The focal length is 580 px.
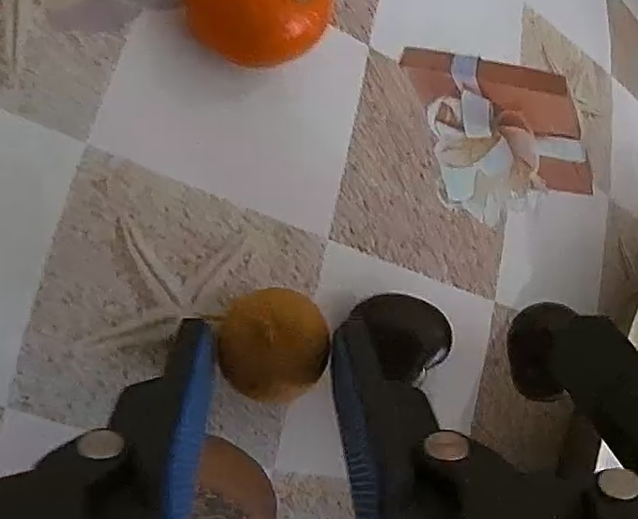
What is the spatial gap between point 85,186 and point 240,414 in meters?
0.07

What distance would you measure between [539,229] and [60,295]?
161 mm

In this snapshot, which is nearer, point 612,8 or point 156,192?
point 156,192

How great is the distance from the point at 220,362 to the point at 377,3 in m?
0.12

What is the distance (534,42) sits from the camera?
0.690 ft

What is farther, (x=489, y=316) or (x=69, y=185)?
(x=489, y=316)

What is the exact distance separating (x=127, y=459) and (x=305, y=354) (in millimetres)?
53

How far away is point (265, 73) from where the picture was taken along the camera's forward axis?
0.481 feet

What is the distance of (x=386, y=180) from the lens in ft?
0.54

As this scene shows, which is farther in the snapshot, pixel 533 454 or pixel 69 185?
pixel 533 454

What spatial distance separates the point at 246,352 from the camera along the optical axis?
121mm

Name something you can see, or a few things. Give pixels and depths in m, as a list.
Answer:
- small brown round fruit (272, 343): 0.121 m

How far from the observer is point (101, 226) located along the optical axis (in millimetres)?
122

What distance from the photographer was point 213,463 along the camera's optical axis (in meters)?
0.13

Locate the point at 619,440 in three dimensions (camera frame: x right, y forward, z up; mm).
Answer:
(65, 108, -40)

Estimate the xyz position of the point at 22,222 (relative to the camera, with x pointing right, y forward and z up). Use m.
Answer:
(-0.064, 0.113, 0.007)

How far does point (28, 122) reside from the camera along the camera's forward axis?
114 millimetres

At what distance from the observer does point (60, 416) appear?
114mm
